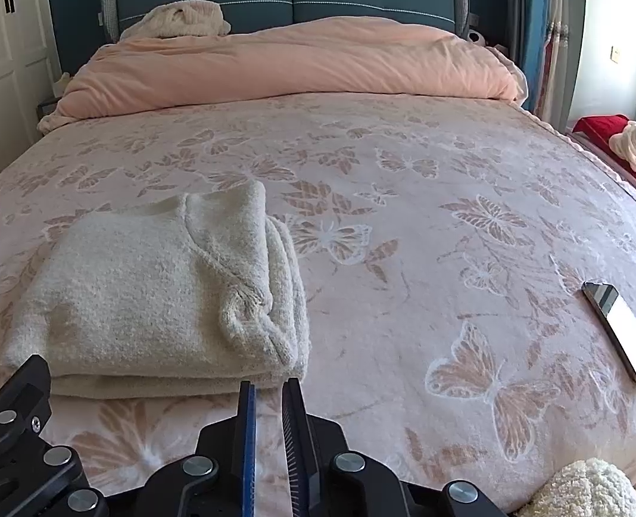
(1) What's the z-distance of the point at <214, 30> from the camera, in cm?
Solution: It's about 133.6 cm away.
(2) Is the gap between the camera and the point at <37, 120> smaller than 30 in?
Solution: No.
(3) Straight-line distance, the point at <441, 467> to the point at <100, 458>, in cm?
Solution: Roughly 25.6 cm.
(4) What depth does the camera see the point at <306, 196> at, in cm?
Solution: Close to 52.3 cm.
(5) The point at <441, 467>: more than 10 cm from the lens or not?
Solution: Yes.
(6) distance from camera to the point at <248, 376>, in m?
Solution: Looks like 0.255 m.
